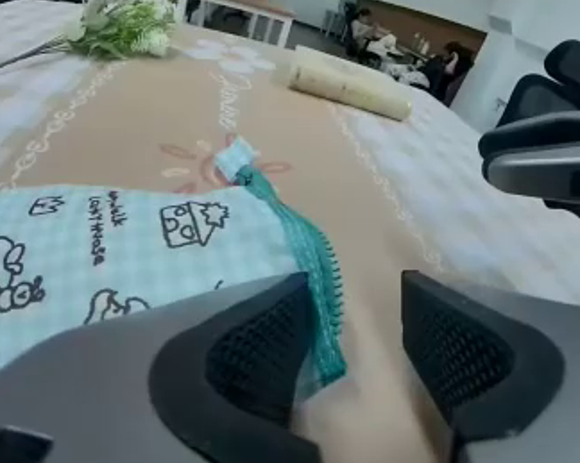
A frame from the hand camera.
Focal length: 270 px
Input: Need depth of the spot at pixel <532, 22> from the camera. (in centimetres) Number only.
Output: 164.4
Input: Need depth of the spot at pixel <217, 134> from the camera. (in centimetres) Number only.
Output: 25.9
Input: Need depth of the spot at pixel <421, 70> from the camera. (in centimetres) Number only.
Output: 253.6
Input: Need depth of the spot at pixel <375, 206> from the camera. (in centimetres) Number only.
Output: 24.6
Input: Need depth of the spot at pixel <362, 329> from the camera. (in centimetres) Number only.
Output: 16.3
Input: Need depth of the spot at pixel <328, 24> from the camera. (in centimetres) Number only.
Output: 441.4
